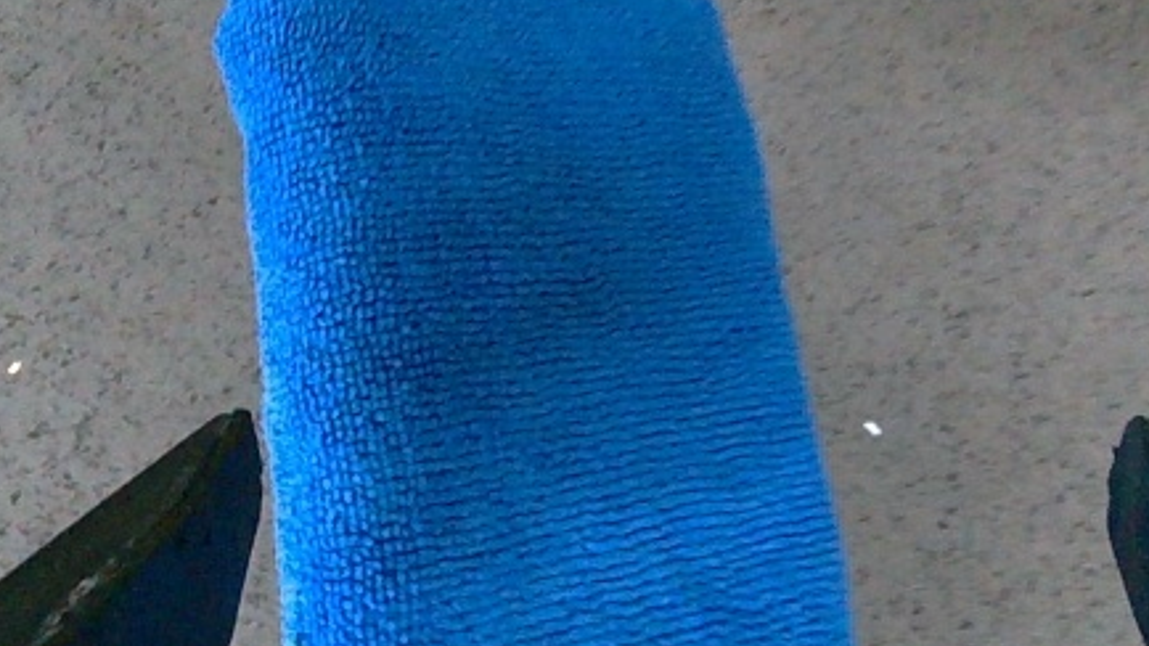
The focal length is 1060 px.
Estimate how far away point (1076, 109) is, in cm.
34.0
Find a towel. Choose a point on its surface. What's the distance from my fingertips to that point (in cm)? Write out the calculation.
Where the fingertips would meet: at (669, 459), depth ≈ 10.2 cm
Towel: at (567, 636), depth ≈ 15.7 cm
Forward = object depth - fingertip depth = 15.7 - 10.2 = 5.5 cm
Right of the fingertips ≈ -1.0 cm
Down from the fingertips ≈ 3.8 cm
Distance = sqrt(forward^2 + right^2 + down^2) = sqrt(5.5^2 + (-1.0)^2 + 3.8^2) = 6.8 cm
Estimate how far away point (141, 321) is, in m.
0.33
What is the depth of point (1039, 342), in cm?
31.7
